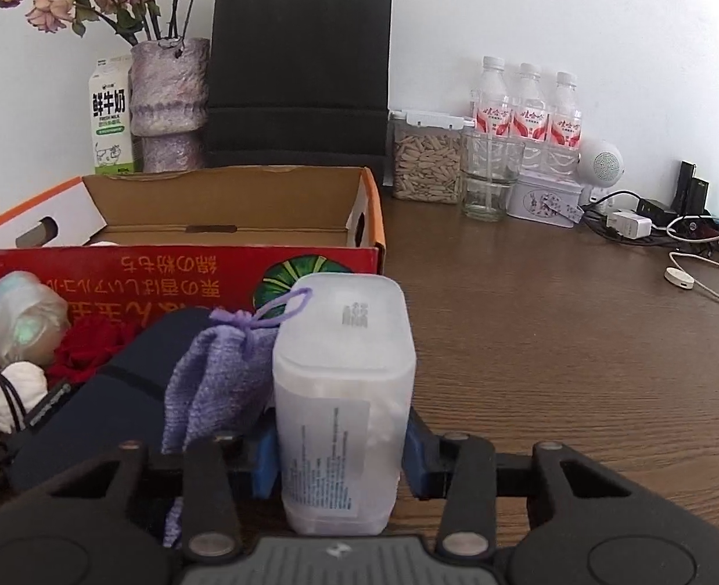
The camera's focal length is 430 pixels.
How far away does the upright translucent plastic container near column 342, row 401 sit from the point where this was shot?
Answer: Around 9.9 centimetres.
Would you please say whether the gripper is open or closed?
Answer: The gripper is partly open, with its jaws on either side of a translucent white container.
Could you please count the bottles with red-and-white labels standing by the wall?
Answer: There are three bottles with red-and-white labels.
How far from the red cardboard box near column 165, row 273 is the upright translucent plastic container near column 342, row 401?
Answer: Around 16.6 centimetres.
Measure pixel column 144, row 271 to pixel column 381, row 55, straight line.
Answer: Around 43.3 centimetres.
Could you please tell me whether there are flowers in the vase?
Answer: Yes, there are.
